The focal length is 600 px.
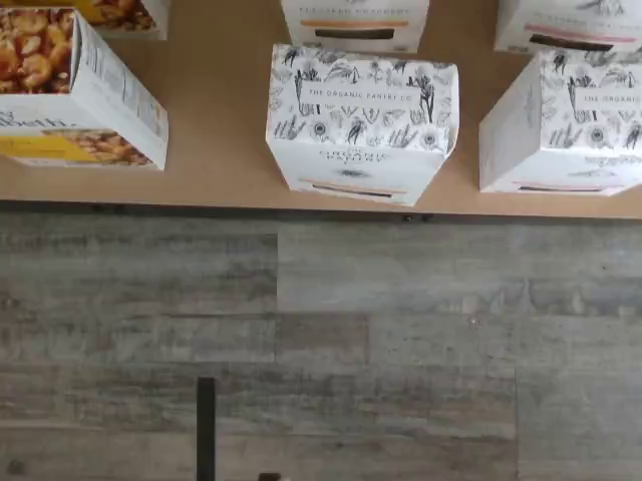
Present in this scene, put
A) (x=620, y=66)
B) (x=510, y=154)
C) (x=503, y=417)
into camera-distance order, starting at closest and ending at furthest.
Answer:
(x=620, y=66)
(x=510, y=154)
(x=503, y=417)

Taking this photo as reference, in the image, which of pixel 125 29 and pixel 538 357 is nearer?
pixel 125 29

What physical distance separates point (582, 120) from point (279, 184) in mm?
280

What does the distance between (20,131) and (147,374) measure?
284 mm

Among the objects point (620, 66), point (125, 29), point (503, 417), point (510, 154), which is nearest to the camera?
point (620, 66)

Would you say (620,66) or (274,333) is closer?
(620,66)

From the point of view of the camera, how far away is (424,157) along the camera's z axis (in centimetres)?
40.1

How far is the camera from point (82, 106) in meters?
0.399

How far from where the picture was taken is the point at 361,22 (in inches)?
20.16

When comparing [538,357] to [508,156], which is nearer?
[508,156]

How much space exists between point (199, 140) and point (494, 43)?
29.5cm

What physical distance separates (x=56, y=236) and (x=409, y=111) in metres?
0.439

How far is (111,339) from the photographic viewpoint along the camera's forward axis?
25.04 inches

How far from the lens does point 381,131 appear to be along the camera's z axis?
0.387m

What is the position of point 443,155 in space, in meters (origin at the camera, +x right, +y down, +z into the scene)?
(0.074, -0.062, 0.392)

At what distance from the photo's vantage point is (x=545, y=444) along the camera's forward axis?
0.610 meters

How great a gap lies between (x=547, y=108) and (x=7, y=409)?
0.591 metres

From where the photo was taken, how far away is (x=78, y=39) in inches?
15.09

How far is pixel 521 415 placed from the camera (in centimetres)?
61.4

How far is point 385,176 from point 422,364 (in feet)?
0.809

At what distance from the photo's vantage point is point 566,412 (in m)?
0.613

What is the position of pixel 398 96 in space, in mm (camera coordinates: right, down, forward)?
(44, -98, 384)

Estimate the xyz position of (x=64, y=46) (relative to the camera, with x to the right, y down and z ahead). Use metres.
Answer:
(-0.164, -0.127, 0.378)
